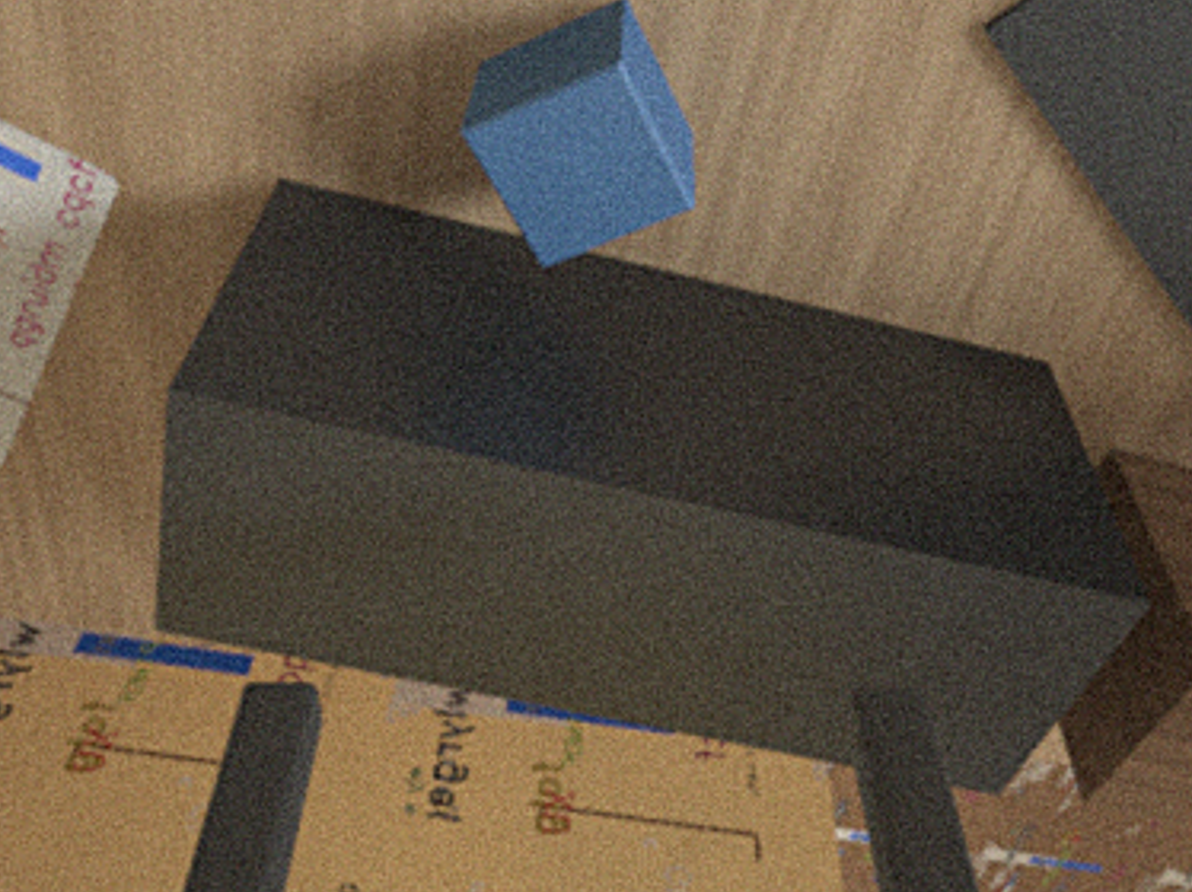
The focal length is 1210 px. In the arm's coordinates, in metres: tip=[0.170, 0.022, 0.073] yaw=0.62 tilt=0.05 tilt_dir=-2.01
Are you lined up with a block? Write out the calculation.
Block: at (629, 492)
Going straight down, the gripper lands at: (615, 237)
Offset right in the picture: about 0.004 m
Offset up in the picture: about -0.005 m
Picture right, in the arm's axes = (cos(yaw), sin(yaw)) = (cos(0.62), sin(0.62)) = (0.814, 0.581)
Picture up, in the arm's axes = (-sin(yaw), cos(yaw)) = (-0.581, 0.814)
Move = offset right * picture right + offset up * picture up = 0.004 * (0.814, 0.581) + (-0.005) * (-0.581, 0.814) = (0.006, -0.002) m
Target = tip + move = (0.170, 0.022) + (0.006, -0.002) = (0.176, 0.020) m
Length of the move = sqrt(0.006^2 + (-0.002)^2) = 0.006 m
Lined up (within 0.02 m)? 0.006 < 0.02, so yes
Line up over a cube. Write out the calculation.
Cube: at (581, 135)
Going straight down, the gripper lands at: (615, 237)
Offset right in the picture: about -0.005 m
Offset up in the picture: about 0.036 m
Picture right, in the arm's axes = (cos(yaw), sin(yaw)) = (cos(0.62), sin(0.62)) = (0.814, 0.581)
Picture up, in the arm's axes = (-sin(yaw), cos(yaw)) = (-0.581, 0.814)
Move = offset right * picture right + offset up * picture up = -0.005 * (0.814, 0.581) + 0.036 * (-0.581, 0.814) = (-0.025, 0.026) m
Target = tip + move = (0.170, 0.022) + (-0.025, 0.026) = (0.145, 0.048) m
Length of the move = sqrt((-0.025)^2 + 0.026^2) = 0.036 m
Lined up before the move (within 0.02 m)? 0.036 >= 0.02, so no
